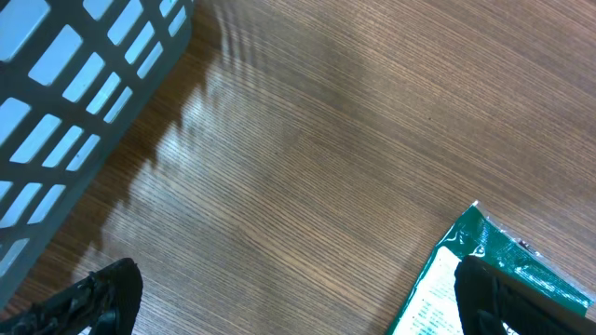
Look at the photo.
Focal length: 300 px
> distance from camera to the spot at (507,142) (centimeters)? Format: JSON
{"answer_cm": 27.6}
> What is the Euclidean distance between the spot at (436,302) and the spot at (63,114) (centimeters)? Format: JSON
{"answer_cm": 27.6}
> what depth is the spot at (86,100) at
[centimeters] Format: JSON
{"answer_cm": 16.1}
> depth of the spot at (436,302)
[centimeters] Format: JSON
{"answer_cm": 23.5}
